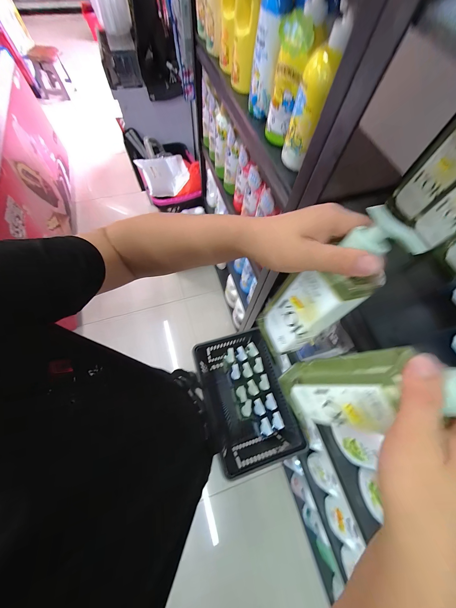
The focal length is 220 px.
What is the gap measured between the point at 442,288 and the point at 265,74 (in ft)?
1.940

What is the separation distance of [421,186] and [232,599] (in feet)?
6.986

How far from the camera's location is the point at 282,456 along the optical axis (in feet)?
2.506

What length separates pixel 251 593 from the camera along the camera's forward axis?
4.014 feet

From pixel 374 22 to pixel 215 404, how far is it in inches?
47.39

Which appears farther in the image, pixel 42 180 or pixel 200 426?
pixel 42 180

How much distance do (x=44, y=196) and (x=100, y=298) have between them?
2.660ft

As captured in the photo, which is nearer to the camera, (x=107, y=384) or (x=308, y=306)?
(x=308, y=306)

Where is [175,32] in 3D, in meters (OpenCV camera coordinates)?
(-0.246, -1.285, 1.039)

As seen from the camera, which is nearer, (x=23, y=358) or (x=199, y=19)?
(x=23, y=358)

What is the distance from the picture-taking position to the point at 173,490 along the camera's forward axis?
1.144 ft

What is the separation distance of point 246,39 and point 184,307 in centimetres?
140.5

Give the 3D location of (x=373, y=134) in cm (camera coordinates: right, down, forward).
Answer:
(26.3, -30.6, 39.7)

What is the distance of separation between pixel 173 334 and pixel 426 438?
169.7 cm

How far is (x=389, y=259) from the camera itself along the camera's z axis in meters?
0.518

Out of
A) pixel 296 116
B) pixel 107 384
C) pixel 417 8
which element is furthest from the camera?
pixel 296 116

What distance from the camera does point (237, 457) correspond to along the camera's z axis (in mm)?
847

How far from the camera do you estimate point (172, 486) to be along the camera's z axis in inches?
13.85

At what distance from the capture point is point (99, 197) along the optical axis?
7.778ft

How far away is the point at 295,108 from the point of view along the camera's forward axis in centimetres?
42.9

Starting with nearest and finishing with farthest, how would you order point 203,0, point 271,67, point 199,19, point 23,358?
point 23,358 → point 271,67 → point 203,0 → point 199,19

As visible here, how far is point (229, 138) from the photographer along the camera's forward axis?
0.793 m

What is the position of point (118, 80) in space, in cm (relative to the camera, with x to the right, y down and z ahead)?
(-80.2, -162.9, 160.3)
